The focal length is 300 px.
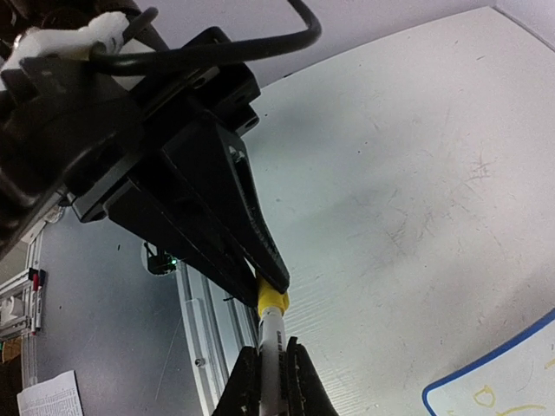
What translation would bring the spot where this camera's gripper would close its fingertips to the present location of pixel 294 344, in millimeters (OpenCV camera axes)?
(5, -7, -4)

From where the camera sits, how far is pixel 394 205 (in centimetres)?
35.5

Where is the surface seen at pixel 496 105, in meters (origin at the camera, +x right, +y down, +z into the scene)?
(0.355, -0.163, 0.358)

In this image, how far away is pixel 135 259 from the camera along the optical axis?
17.68 inches

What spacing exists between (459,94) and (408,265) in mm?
297

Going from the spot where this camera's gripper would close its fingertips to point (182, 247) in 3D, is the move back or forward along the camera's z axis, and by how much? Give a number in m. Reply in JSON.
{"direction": "forward", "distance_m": 0.020}

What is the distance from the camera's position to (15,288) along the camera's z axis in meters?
0.520

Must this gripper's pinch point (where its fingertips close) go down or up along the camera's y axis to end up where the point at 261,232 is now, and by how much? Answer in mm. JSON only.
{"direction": "up", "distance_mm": 41}

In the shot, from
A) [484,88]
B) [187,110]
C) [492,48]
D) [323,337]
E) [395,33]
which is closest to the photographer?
[187,110]

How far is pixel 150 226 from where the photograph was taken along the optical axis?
0.110m

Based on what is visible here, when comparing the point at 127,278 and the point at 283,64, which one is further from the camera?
the point at 283,64

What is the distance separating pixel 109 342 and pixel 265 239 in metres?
0.419

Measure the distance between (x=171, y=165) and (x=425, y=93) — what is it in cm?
45.4

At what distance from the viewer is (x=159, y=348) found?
36.4 centimetres

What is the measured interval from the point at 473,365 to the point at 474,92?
1.352 feet

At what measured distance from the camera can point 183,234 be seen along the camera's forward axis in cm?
11.2

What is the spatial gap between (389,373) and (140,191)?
0.303 metres

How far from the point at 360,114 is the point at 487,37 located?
358 millimetres

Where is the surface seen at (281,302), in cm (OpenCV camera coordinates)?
(0.4, 3.9, 12.1)

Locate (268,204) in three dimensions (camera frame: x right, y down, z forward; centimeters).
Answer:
(-0.3, -0.5, 42.2)

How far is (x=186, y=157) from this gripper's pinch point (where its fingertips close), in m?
0.077

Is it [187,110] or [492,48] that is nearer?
[187,110]

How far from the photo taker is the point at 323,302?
333 millimetres

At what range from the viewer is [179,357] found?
35.0cm

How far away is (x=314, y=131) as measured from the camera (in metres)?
0.454

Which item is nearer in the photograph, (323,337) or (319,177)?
(323,337)

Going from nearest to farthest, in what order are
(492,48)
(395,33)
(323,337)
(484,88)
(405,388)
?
(405,388) < (323,337) < (484,88) < (492,48) < (395,33)
